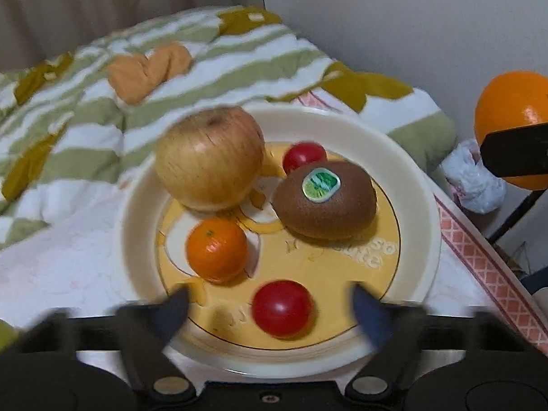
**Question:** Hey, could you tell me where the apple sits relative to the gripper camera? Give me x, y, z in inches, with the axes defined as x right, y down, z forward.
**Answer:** [-1.4, -1.2, 7.5]

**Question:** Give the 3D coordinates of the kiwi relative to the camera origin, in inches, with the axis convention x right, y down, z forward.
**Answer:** [1.2, -0.2, 7.4]

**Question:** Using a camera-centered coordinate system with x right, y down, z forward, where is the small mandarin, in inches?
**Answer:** [-1.2, 0.8, 7.2]

